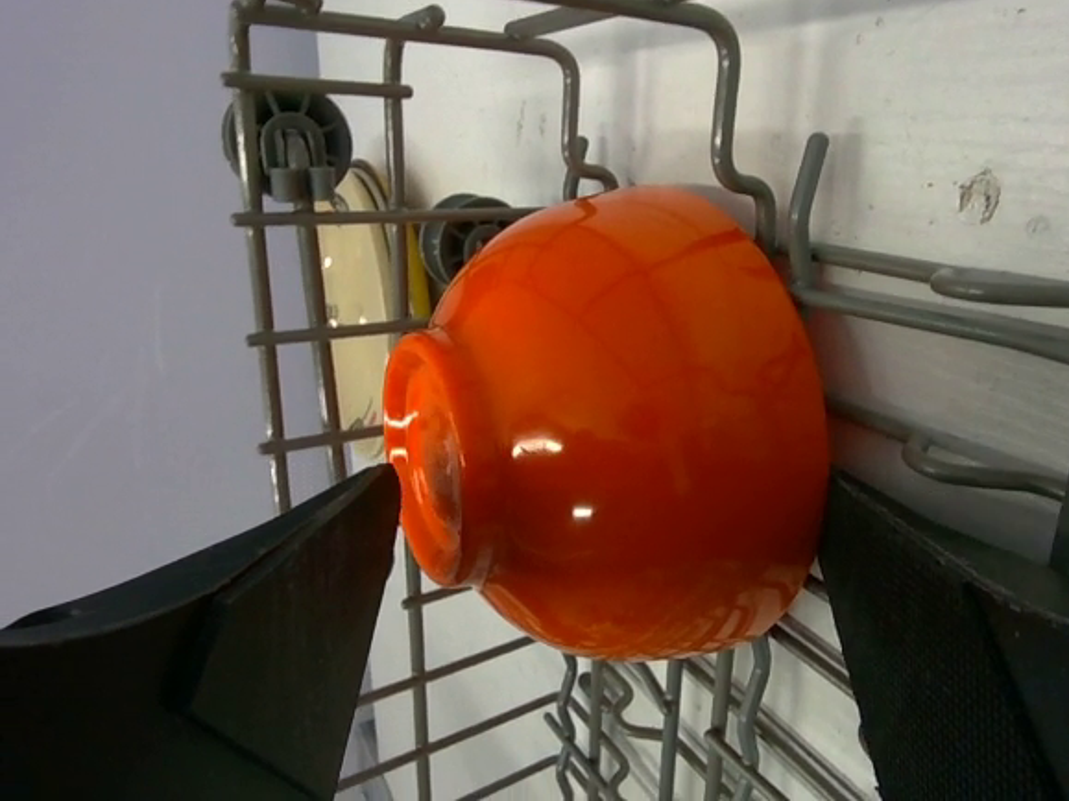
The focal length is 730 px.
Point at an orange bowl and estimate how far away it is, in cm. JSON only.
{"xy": [610, 442], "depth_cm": 11.4}
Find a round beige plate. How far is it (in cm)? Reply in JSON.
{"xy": [355, 255], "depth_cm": 38.9}
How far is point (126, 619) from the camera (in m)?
0.07
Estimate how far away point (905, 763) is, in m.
0.10
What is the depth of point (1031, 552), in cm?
11.2
